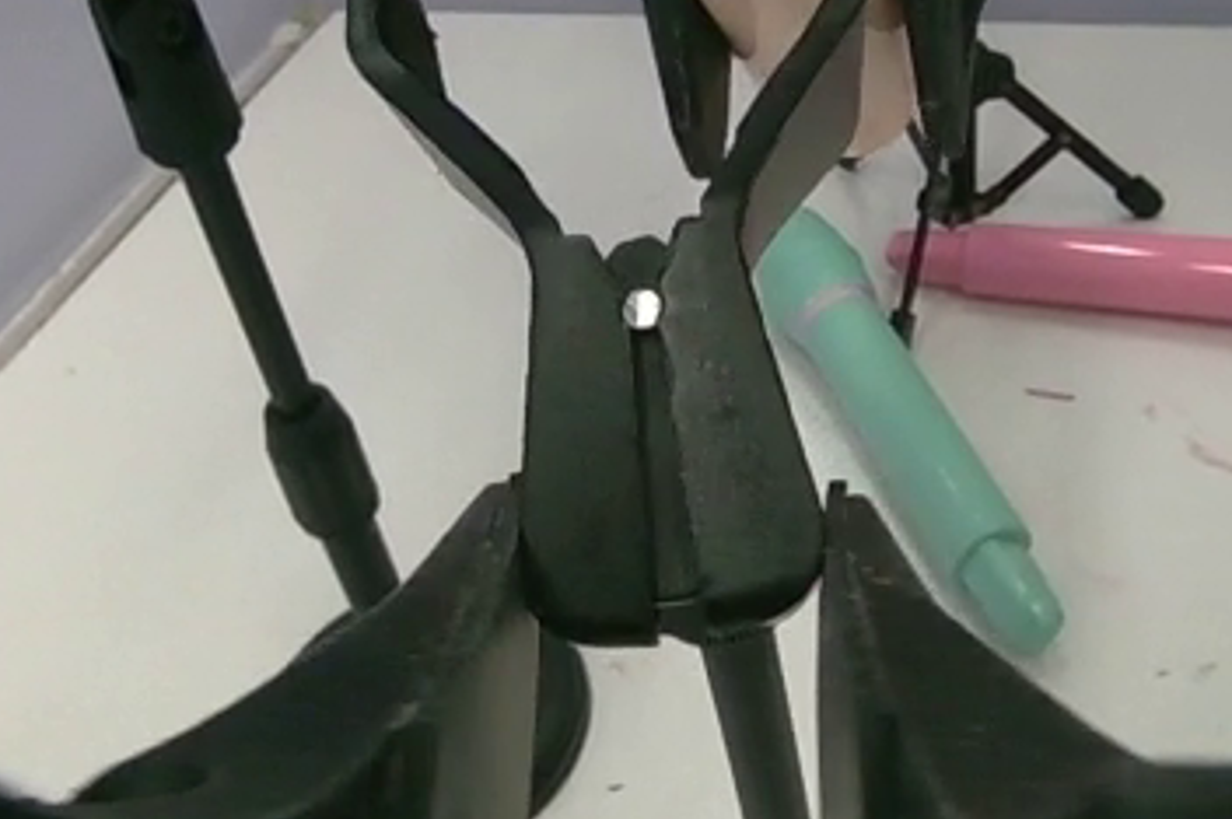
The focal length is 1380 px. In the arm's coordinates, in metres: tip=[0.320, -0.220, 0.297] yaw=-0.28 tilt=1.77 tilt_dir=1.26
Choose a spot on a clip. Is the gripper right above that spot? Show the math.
Clip: pixel (631, 376)
Going straight down, the gripper lands at: (685, 529)
Error right in the picture ≈ -0.002 m
Error up in the picture ≈ -0.001 m
Picture right, in the arm's axes = (cos(yaw), sin(yaw)) = (cos(-0.28), sin(-0.28)) = (0.961, -0.276)
Picture up, in the arm's axes = (-sin(yaw), cos(yaw)) = (0.276, 0.961)
Move = error right * picture right + error up * picture up = -0.002 * (0.961, -0.276) + (-0.001) * (0.276, 0.961) = (-0.002, 0.000) m
New position = tip + move = (0.320, -0.220) + (-0.002, 0.000) = (0.318, -0.220) m
Distance to move = sqrt((-0.002)^2 + 0.000^2) = 0.002 m
Lined up (within 0.02 m)? 0.002 < 0.02, so yes
